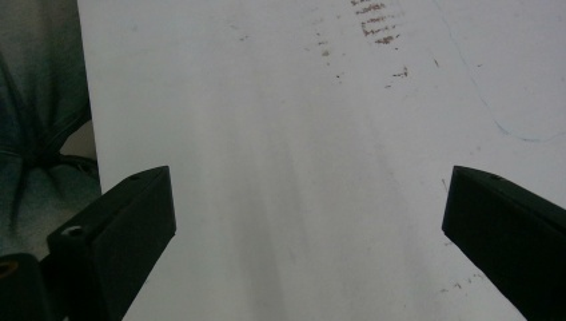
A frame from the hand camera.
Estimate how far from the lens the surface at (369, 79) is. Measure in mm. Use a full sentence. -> The camera is separated from the surface at (369, 79) by 235 millimeters.
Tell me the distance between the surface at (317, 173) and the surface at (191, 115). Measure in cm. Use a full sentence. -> The surface at (191, 115) lies at a distance from the surface at (317, 173) of about 10.2 centimeters.
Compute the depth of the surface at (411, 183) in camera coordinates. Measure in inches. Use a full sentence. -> The distance from the camera to the surface at (411, 183) is 8.5 inches.
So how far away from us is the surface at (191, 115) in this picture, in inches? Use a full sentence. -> The z-distance from the camera to the surface at (191, 115) is 8.5 inches.
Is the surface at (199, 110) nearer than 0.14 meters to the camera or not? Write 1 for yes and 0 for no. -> 0
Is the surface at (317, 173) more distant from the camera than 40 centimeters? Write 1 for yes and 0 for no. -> 0
